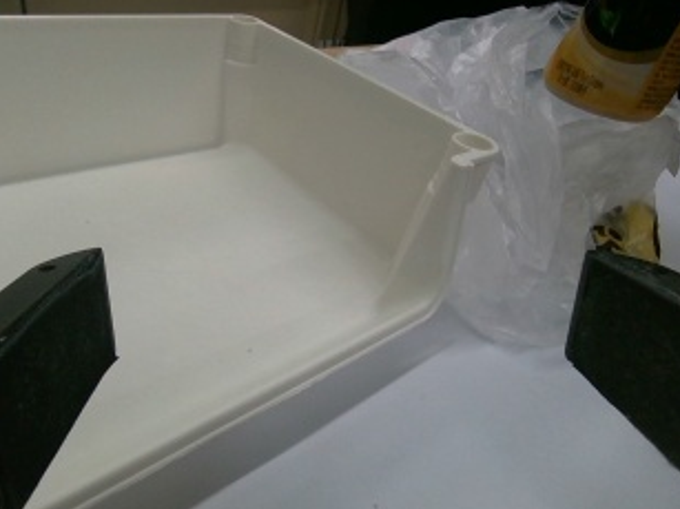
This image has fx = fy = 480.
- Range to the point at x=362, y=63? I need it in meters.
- Maybe 0.273m.
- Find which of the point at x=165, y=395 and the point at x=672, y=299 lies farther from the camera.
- The point at x=165, y=395 is further.
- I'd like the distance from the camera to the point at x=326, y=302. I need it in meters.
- The camera is 0.223m from the point at x=326, y=302.
